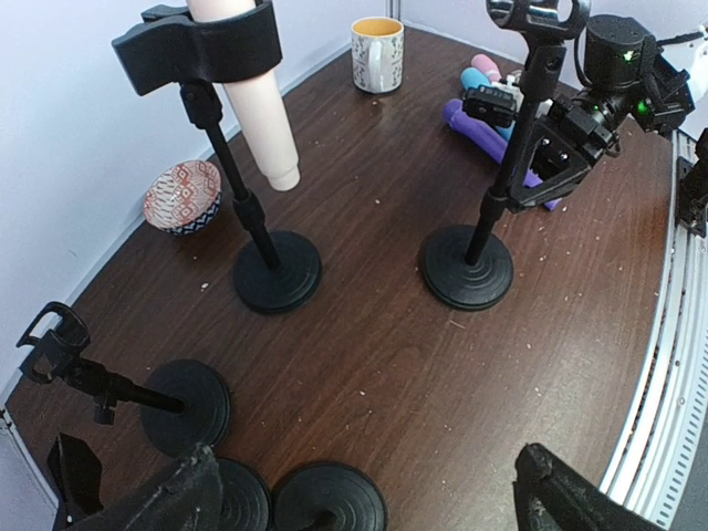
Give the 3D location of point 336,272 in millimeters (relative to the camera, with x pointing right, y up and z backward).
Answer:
(-32, 6, -446)

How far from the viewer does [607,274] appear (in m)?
0.43

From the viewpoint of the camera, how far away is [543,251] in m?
0.45

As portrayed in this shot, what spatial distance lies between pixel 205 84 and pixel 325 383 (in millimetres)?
304

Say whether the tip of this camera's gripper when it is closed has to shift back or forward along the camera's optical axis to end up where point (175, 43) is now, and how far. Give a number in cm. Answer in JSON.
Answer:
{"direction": "forward", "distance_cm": 6.8}

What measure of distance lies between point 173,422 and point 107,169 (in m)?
0.36

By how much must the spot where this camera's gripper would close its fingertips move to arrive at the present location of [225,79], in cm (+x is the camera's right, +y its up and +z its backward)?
(-7.8, 16.3, -8.5)

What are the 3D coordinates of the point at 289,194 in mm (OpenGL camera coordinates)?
(-104, 116, -506)

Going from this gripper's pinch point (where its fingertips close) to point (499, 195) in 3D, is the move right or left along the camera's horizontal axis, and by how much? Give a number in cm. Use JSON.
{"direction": "right", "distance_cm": 11.9}

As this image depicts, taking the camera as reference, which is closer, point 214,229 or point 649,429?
point 649,429

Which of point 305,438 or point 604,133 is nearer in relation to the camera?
point 604,133

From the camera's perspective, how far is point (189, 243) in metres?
0.47

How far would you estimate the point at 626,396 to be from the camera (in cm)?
35.4

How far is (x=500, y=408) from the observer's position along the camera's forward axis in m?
0.36

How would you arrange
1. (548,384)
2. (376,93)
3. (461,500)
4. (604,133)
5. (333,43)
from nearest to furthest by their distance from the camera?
(604,133) → (461,500) → (548,384) → (376,93) → (333,43)

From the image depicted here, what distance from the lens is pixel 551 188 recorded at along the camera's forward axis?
0.29 metres

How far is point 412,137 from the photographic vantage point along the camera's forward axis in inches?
21.76

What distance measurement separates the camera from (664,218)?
473 millimetres

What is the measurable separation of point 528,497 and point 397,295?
0.35 m

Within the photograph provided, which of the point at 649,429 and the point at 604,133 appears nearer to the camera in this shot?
the point at 604,133

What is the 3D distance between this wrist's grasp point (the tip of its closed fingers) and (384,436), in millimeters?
285

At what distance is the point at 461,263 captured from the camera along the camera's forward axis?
1.399 feet

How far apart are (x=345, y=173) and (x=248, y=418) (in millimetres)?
352

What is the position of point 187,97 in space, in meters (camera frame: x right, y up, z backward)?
(-0.114, 0.116, -0.204)

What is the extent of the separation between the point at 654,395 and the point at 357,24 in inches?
27.88

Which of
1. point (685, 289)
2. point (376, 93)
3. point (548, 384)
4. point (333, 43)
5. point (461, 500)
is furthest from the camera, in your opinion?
point (333, 43)

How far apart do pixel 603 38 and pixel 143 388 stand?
1.684 ft
